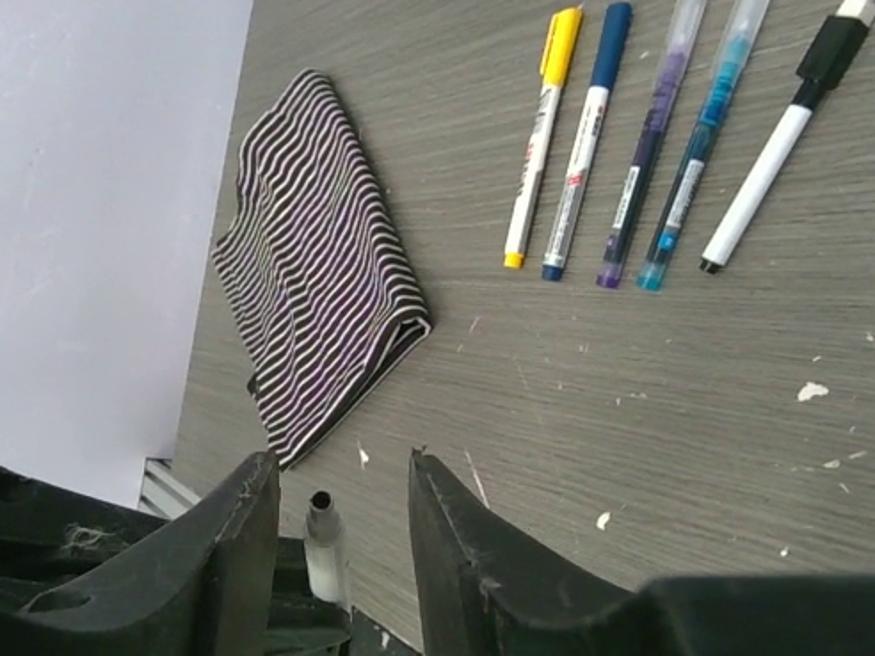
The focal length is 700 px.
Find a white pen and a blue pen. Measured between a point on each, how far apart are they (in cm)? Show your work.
White pen: pixel (838, 43), depth: about 26.2 cm
Blue pen: pixel (616, 25), depth: about 34.6 cm
Gap in the image plane: about 7.2 cm
Depth gap = 34.6 - 26.2 = 8.4 cm
Straight-line distance = sqrt(gap in the image plane^2 + depth gap^2) = sqrt(7.2^2 + 8.4^2) = 11.1 cm
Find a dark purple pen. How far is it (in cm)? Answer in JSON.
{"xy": [690, 4], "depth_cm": 31.7}
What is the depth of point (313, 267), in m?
0.544
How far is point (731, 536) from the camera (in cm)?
28.3
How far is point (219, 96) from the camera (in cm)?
76.9
